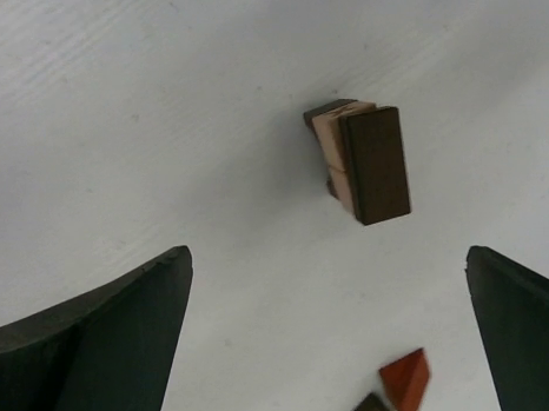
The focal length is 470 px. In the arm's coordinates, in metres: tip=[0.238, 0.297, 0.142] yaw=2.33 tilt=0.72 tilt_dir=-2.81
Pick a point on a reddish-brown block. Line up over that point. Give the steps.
Reddish-brown block: pixel (405, 377)
Where the gripper would land: (251, 165)
Error right in the image ≈ 0.106 m
Error up in the image ≈ -0.167 m
Image right, in the arm's axes = (cos(yaw), sin(yaw)) = (cos(2.33), sin(2.33)) = (-0.688, 0.725)
Image up, in the arm's axes = (-sin(yaw), cos(yaw)) = (-0.725, -0.688)
Move = error right · image right + error up · image up = 0.106 · (-0.688, 0.725) + (-0.167) · (-0.725, -0.688) = (0.048, 0.192) m
Goal = tip + move = (0.238, 0.297) + (0.048, 0.192) = (0.286, 0.489) m
Distance to move = √(0.048² + 0.192²) = 0.198 m
Lined up before moving (within 0.02 m)? 0.198 ≥ 0.02, so no
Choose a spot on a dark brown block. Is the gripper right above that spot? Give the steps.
Dark brown block: pixel (371, 133)
Where the gripper would land: (251, 165)
Error right in the image ≈ 0.050 m
Error up in the image ≈ 0.025 m
Image right, in the arm's axes = (cos(yaw), sin(yaw)) = (cos(2.33), sin(2.33)) = (-0.688, 0.725)
Image up, in the arm's axes = (-sin(yaw), cos(yaw)) = (-0.725, -0.688)
Move = error right · image right + error up · image up = 0.050 · (-0.688, 0.725) + 0.025 · (-0.725, -0.688) = (-0.053, 0.019) m
Goal = tip + move = (0.238, 0.297) + (-0.053, 0.019) = (0.185, 0.316) m
Distance to move = √((-0.053)² + 0.019²) = 0.056 m
Lined up (within 0.02 m)? 0.056 ≥ 0.02, so no
